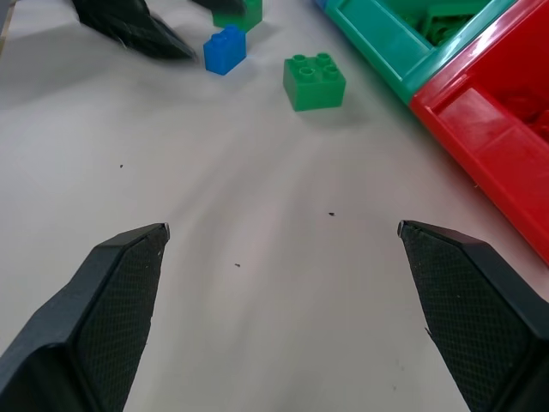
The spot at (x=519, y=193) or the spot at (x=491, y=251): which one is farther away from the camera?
Probably the spot at (x=519, y=193).

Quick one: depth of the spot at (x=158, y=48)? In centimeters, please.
24.3 centimeters or so.

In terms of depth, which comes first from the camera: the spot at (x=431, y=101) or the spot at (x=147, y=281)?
The spot at (x=147, y=281) is the nearer one.

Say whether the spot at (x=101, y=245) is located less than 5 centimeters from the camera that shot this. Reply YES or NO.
NO

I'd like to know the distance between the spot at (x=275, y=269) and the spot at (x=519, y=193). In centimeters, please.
About 11.1 centimeters apart.

